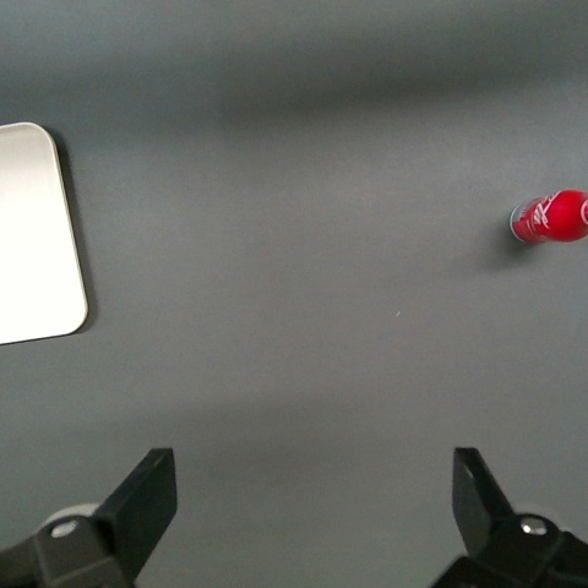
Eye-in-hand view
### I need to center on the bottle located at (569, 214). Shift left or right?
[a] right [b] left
a

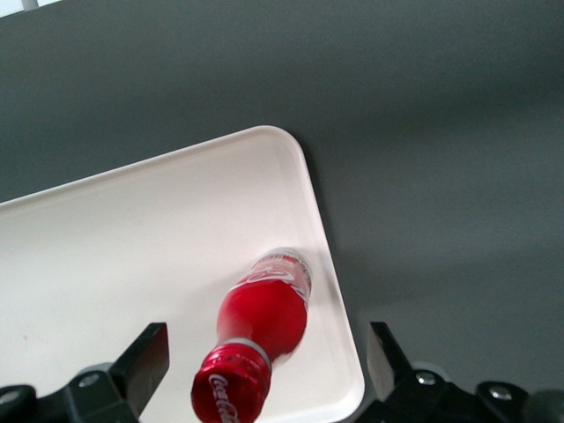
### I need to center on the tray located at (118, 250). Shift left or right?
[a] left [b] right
a

